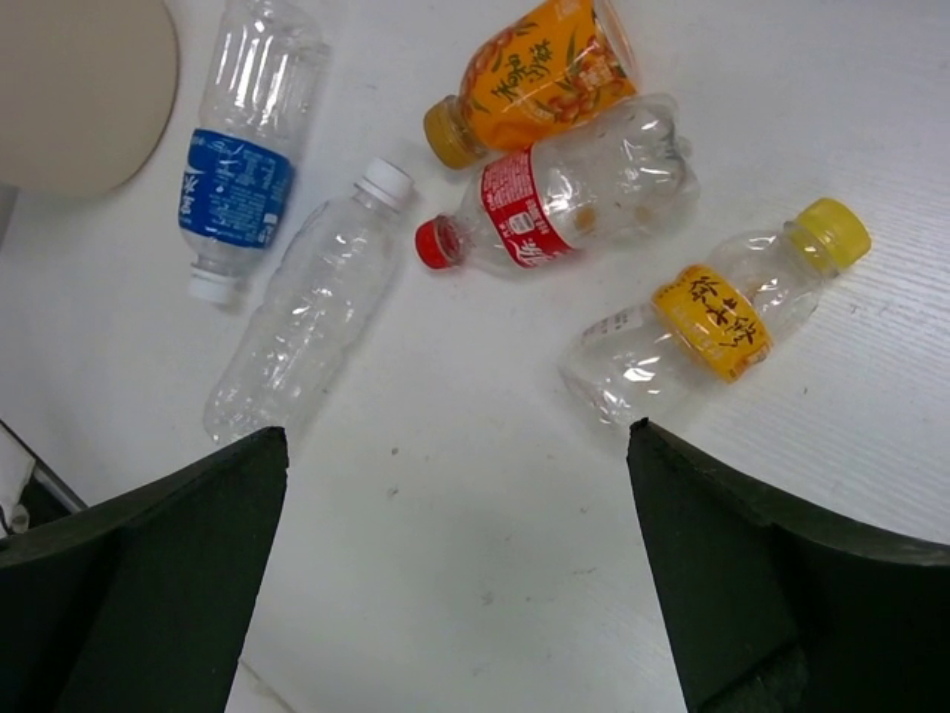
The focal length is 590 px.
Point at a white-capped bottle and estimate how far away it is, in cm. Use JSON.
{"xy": [248, 137], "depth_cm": 40.9}
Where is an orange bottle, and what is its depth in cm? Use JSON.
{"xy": [555, 67], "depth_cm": 28.5}
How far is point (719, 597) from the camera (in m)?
0.093
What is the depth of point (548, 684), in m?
0.331
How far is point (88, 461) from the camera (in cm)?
53.3
